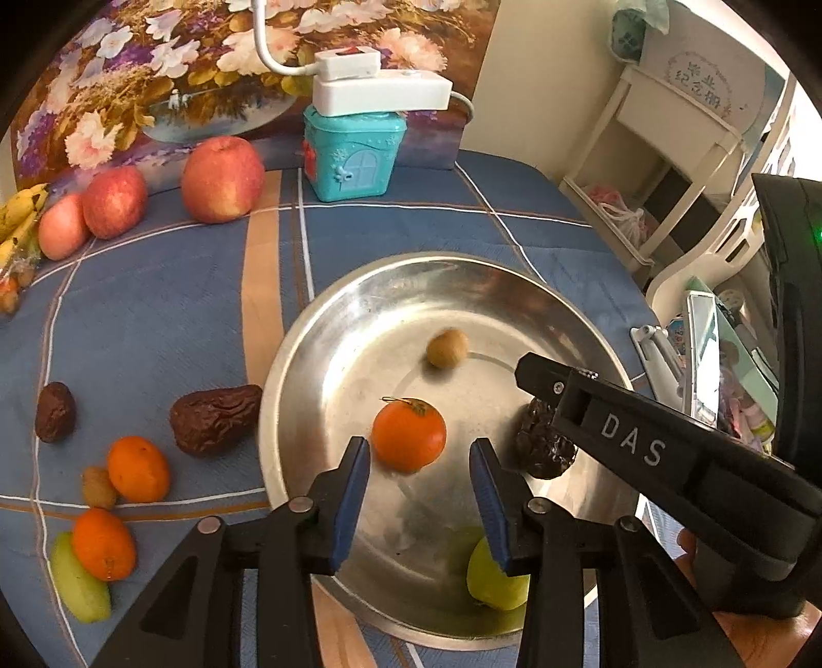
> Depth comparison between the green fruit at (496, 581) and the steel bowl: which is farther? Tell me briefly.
Probably the steel bowl.
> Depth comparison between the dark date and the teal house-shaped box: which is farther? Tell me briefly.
Probably the teal house-shaped box.
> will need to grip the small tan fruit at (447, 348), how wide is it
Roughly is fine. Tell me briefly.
Around 3 centimeters, I'd say.
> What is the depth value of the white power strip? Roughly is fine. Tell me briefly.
Around 18 centimeters.
